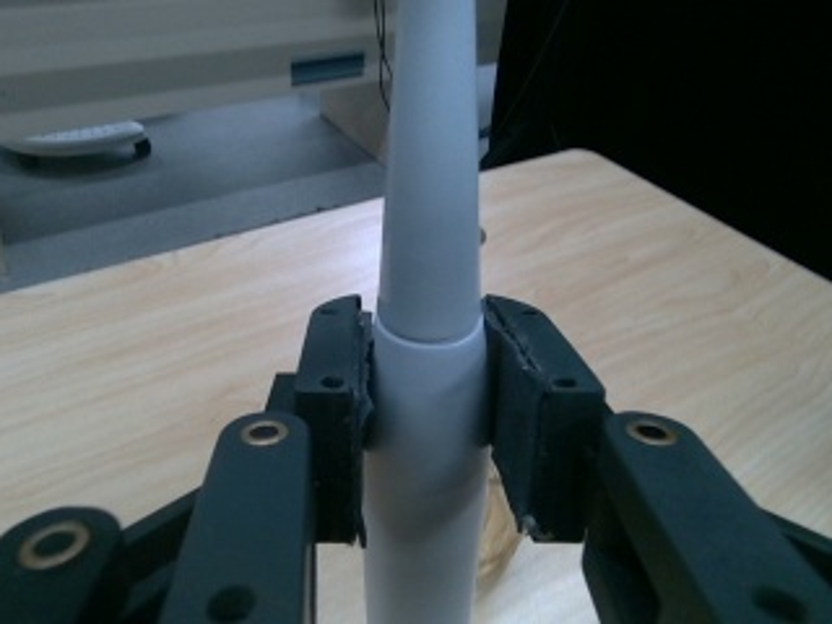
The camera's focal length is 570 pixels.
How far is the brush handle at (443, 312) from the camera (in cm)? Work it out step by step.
Physical span ≈ 1.7 cm
Edge pixels: (379, 309), (482, 315)
Apparent span = √((482 - 379)² + (315 - 309)²) = 103 px
Distance from the camera = focal length × physical span / apparent span = 570 × 1.7 / 103 = 9.4 cm
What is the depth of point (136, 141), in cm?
170.5
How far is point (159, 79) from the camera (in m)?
1.248
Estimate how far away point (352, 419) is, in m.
0.077
